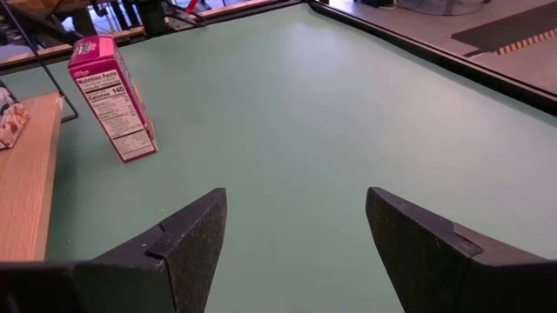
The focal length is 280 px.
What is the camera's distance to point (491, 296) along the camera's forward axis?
0.061 m

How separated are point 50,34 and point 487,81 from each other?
30.52 inches

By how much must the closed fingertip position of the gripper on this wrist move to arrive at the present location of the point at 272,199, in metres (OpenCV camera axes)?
(-0.014, 0.025, 0.176)

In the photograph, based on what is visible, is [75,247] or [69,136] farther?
[69,136]

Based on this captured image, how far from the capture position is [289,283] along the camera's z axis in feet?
0.731

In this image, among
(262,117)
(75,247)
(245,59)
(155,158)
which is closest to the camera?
(75,247)

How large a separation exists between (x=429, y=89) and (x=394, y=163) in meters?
0.166

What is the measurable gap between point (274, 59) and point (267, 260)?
1.251 ft

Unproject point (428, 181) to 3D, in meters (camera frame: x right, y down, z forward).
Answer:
(0.150, 0.026, 0.282)

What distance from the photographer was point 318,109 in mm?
392

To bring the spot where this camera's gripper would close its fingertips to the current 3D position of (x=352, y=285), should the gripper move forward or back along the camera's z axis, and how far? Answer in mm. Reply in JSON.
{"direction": "forward", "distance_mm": 108}

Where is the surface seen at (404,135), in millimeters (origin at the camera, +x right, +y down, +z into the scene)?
(149, -24, 336)

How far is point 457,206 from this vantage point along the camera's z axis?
258mm

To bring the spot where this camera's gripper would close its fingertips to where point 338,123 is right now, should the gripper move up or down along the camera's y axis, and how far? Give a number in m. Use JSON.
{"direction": "up", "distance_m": 0.058}

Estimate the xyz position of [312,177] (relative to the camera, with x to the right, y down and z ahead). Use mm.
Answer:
(37, 23, 302)

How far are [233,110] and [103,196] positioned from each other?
0.639ft

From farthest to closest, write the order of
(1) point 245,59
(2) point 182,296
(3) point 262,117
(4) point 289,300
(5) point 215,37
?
(5) point 215,37 > (1) point 245,59 > (3) point 262,117 > (4) point 289,300 > (2) point 182,296

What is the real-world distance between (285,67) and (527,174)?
1.177 ft

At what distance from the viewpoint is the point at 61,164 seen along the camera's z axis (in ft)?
1.177

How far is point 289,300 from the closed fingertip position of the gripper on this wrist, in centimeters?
13.8

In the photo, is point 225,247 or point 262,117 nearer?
point 225,247

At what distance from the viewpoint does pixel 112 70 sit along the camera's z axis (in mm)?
280

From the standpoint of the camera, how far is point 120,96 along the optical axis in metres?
0.298

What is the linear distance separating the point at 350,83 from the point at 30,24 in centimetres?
60.7

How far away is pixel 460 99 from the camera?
0.377 metres

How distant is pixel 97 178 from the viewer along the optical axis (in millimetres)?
334

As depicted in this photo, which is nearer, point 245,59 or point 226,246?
point 226,246
